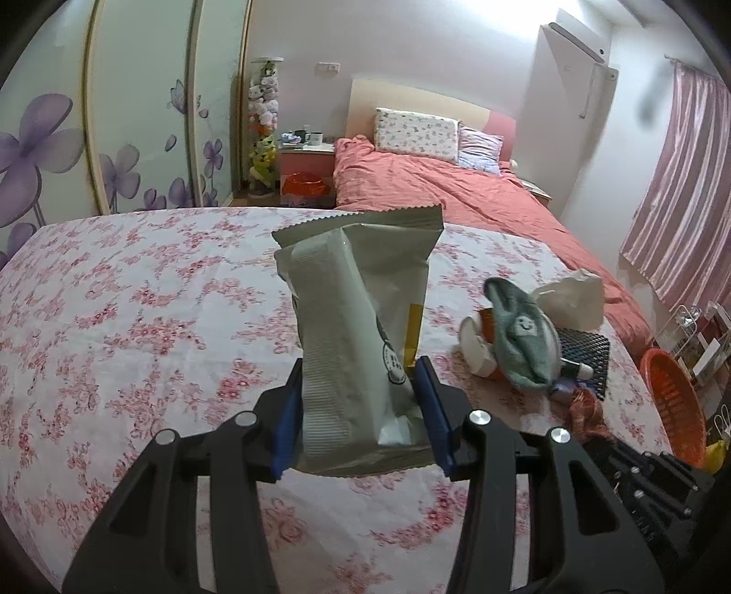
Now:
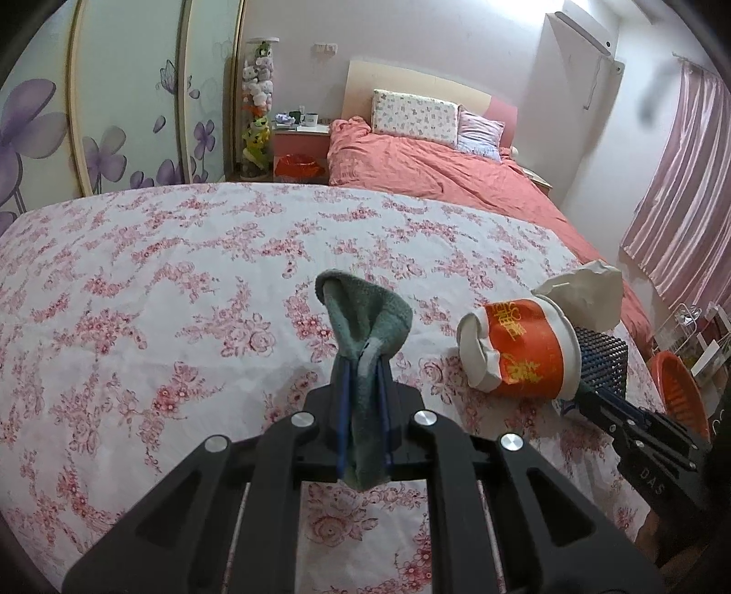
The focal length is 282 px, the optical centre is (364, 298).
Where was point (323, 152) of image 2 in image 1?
[329, 171]
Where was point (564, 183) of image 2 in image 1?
[563, 193]
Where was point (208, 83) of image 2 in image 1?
[216, 102]
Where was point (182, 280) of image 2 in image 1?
[230, 293]
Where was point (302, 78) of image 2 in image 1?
[306, 97]
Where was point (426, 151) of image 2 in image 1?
[428, 168]
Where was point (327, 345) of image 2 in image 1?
hidden
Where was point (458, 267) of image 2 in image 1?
[460, 280]
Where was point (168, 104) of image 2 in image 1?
[178, 124]
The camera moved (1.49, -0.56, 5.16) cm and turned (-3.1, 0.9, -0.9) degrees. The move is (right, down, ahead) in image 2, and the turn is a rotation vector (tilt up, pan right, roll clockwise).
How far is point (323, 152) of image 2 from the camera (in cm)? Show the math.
Same point in image 1: (329, 171)
Lens distortion: too large to triangulate
Depth ≈ 167.7 cm
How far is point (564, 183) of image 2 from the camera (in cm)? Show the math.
Same point in image 1: (563, 193)
Lens distortion: too large to triangulate
Depth ≈ 226.2 cm
